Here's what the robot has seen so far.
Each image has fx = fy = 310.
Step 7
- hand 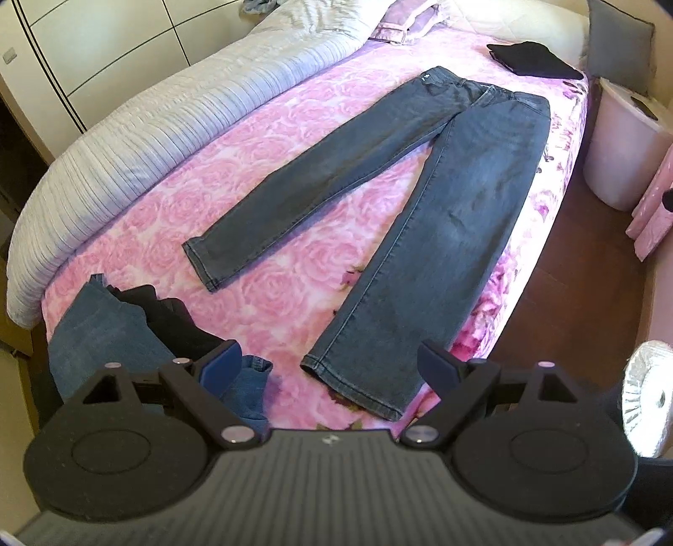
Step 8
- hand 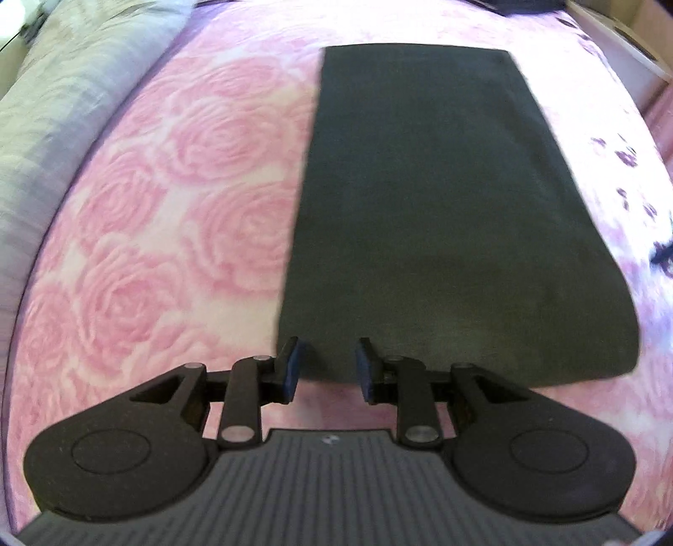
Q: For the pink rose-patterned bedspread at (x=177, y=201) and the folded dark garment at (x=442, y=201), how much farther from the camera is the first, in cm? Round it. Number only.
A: 5
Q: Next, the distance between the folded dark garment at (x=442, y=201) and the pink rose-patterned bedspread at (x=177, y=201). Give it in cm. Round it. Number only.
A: 22
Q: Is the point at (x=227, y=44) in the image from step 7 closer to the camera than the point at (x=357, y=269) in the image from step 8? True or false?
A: false
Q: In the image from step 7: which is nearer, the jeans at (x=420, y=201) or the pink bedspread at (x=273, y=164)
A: jeans
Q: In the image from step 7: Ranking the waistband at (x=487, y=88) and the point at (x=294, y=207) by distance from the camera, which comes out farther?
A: waistband at (x=487, y=88)
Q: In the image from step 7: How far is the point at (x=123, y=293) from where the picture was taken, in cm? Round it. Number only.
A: 49
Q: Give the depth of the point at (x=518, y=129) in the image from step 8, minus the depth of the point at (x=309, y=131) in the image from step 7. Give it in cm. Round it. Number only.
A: -50
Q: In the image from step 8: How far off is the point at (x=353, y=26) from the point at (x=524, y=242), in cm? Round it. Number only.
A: 39
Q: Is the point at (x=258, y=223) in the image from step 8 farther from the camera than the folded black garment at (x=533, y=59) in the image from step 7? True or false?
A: false
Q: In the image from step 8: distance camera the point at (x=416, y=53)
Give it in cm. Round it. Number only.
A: 30
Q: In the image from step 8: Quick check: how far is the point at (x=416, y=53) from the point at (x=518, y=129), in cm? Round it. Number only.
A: 16
